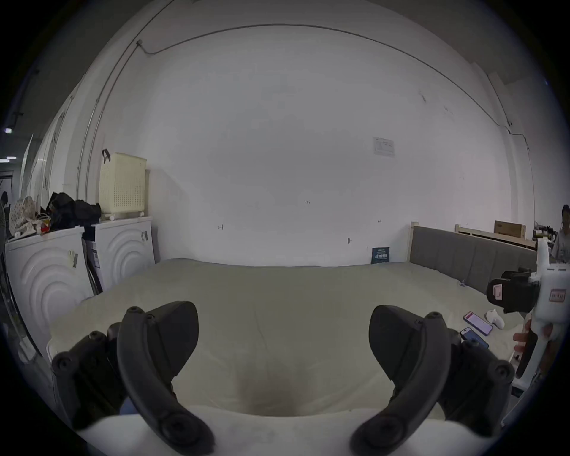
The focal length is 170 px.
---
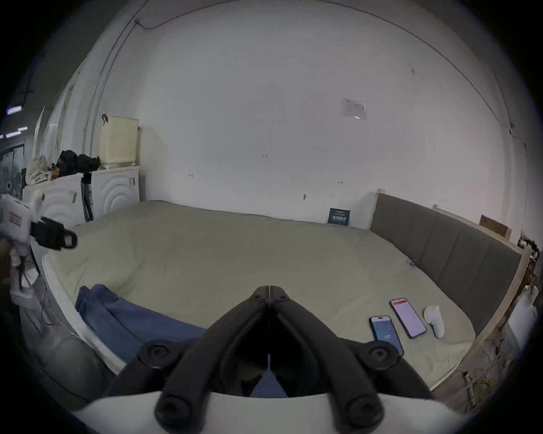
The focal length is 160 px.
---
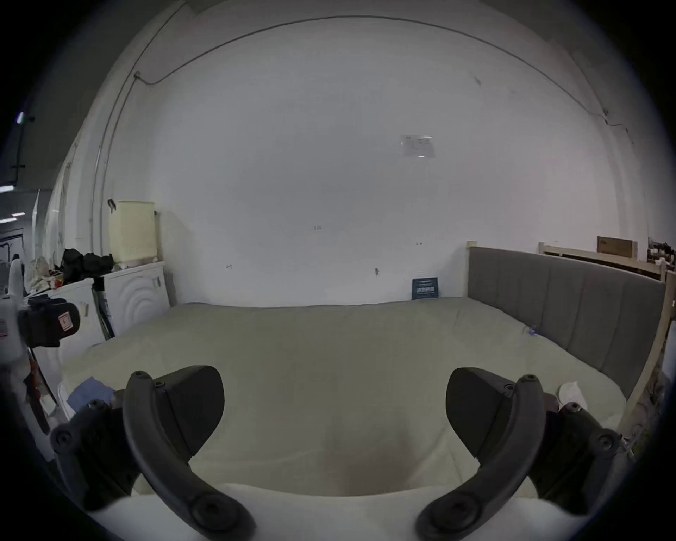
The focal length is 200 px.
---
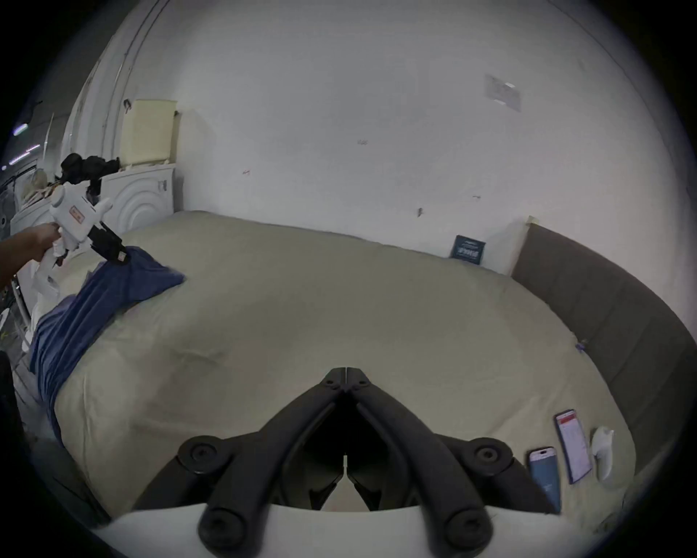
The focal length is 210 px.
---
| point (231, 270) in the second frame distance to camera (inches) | 20.8 |
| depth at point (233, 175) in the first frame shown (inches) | 45.9 |
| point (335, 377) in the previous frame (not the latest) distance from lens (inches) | 20.3 |
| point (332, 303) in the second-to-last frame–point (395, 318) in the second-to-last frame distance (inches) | 17.9 |
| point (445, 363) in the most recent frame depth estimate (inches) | 13.2 |
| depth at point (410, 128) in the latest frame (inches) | 30.5 |
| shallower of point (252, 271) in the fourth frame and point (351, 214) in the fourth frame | point (252, 271) in the fourth frame |
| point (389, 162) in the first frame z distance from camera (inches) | 46.6 |
